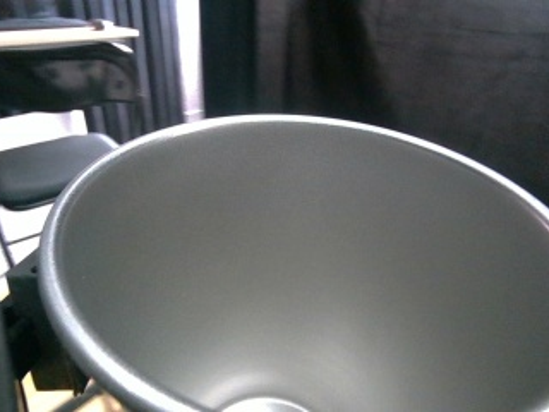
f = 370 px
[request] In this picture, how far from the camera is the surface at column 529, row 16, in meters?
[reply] 0.911 meters
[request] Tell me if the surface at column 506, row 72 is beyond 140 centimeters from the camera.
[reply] no
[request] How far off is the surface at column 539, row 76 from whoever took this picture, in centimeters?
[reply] 91.5 centimeters
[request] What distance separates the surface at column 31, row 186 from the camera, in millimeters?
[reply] 907 millimeters
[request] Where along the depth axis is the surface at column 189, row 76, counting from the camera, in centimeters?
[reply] 222.7 centimeters
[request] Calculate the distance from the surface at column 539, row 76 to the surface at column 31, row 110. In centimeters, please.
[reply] 120.3 centimeters
